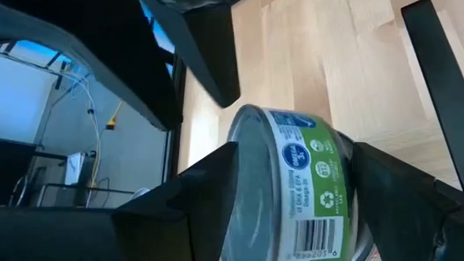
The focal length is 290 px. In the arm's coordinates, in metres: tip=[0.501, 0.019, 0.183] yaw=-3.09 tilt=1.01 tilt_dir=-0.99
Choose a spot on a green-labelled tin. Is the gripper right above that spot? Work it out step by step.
Green-labelled tin: pixel (307, 189)
Spot straight below the gripper: (296, 157)
Error right in the image ≈ 0.007 m
Error up in the image ≈ -0.013 m
Image right, in the arm's axes = (cos(yaw), sin(yaw)) = (cos(-3.09), sin(-3.09)) = (-0.999, -0.052)
Image up, in the arm's axes = (-sin(yaw), cos(yaw)) = (0.052, -0.999)
Move = error right * image right + error up * image up = 0.007 * (-0.999, -0.052) + (-0.013) * (0.052, -0.999) = (-0.008, 0.013) m
New position = tip + move = (0.501, 0.019) + (-0.008, 0.013) = (0.493, 0.032) m
Length of the move = sqrt((-0.008)^2 + 0.013^2) = 0.015 m
Lined up (within 0.02 m)? 0.015 < 0.02, so yes
